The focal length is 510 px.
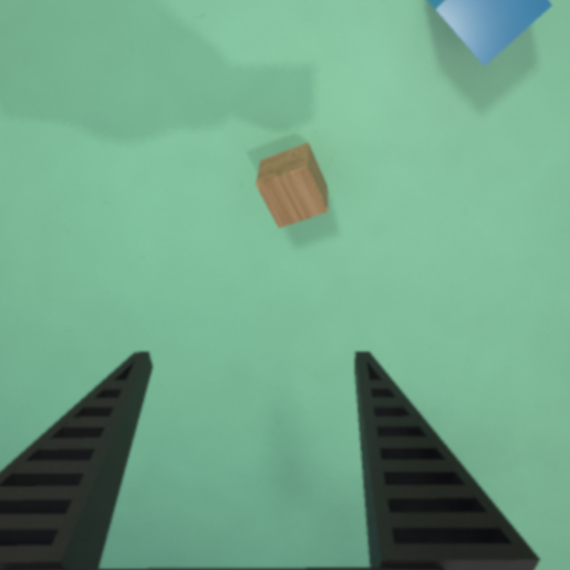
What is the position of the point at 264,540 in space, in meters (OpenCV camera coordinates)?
(-0.019, 0.245, 0.510)

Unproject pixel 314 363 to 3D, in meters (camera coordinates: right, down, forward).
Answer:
(0.020, 0.052, 0.345)

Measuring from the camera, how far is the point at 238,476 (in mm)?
439

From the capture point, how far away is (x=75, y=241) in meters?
0.289

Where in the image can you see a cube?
(292, 185)

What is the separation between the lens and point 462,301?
0.994 ft

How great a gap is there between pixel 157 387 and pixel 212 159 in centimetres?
18.5

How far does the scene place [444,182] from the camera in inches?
9.94

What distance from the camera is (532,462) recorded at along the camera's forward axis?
40.8 cm

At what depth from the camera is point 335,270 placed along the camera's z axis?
0.293 m

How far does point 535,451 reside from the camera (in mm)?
399

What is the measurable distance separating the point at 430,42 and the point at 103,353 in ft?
0.895

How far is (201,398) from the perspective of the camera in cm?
37.3
